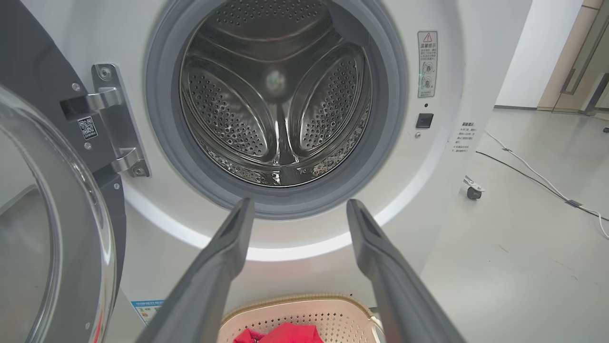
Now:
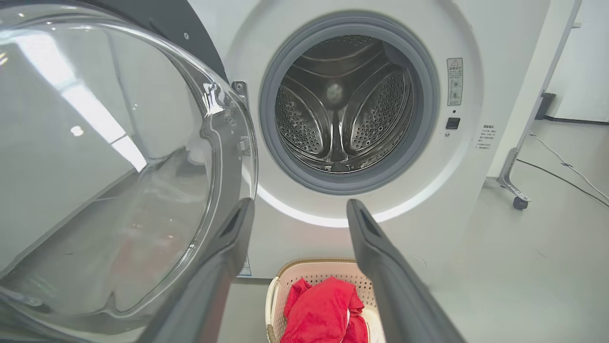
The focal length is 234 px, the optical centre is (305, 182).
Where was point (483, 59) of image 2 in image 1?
[464, 33]
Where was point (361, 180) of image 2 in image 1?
[313, 198]
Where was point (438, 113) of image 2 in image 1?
[406, 108]
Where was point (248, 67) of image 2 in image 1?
[117, 40]
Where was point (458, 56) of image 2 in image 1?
[433, 29]
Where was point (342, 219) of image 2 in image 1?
[292, 249]
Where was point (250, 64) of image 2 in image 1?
[121, 35]
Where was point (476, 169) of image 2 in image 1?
[452, 177]
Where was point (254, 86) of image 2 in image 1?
[132, 71]
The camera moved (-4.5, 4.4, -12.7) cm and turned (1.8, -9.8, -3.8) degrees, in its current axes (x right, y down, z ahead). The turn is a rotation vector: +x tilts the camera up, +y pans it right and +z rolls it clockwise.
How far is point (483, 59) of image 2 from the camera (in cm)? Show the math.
In image 1: (464, 33)
Lens distortion: small
Without the rotation = (464, 33) rotated by (-1.8, 9.8, 3.8) degrees = (538, 35)
Parallax in x = 538 − 483 = 55 px
Pixels from centre = 538 − 305 = 233 px
Depth = (focal length × move right − pixels from centre × move ahead) / parallax = (234 × (-4.5) − 233 × (-12.7)) / 55 = (-1053 − (-2959.1)) / 55 = 1906.1 / 55 = 34.7 cm
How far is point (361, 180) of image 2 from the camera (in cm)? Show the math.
In image 1: (313, 198)
Lens distortion: small
Without the rotation = (313, 198) rotated by (-1.8, 9.8, 3.8) degrees = (352, 208)
Parallax in y = 208 − 180 = 28 px
Pixels from centre = 208 − 182 = 26 px
Depth = (focal length × move down − pixels from centre × move ahead) / parallax = (234 × 4.4 − 26 × (-12.7)) / 28 = (1029.6 − (-330.2)) / 28 = 1359.8 / 28 = 48.6 cm
